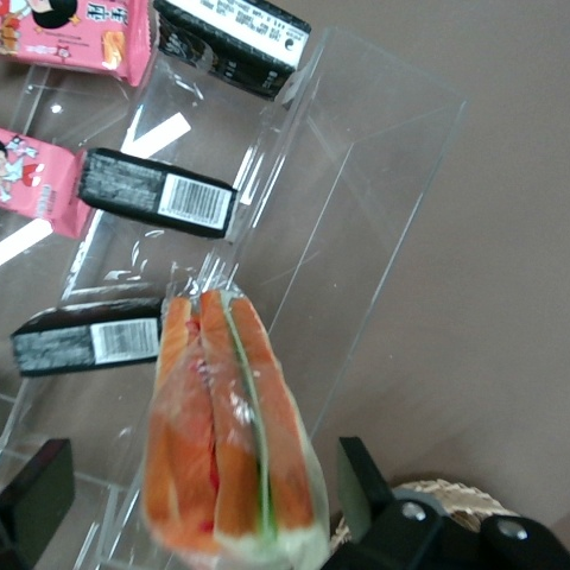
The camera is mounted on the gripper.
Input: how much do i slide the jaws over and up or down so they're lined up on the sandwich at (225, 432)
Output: Right: 0.2 inches, up: 0.3 inches
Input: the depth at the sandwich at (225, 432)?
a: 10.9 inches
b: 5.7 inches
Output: b
